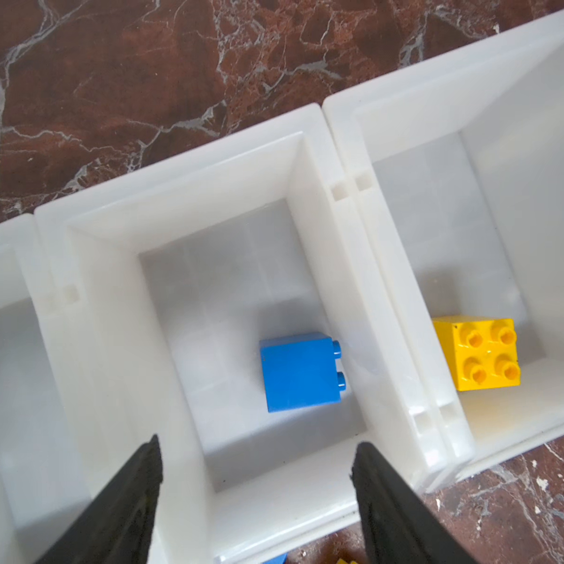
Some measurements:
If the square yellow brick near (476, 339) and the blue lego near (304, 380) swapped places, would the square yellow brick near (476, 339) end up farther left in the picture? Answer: yes
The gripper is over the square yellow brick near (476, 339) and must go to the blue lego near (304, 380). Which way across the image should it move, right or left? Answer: left
